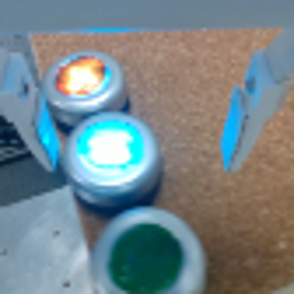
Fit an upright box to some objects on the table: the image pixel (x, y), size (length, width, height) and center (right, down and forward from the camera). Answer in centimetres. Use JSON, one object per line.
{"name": "round silver button light", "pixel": [113, 159], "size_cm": [6.5, 6.2, 4.4], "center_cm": [-2.4, 1.2, 26.9]}

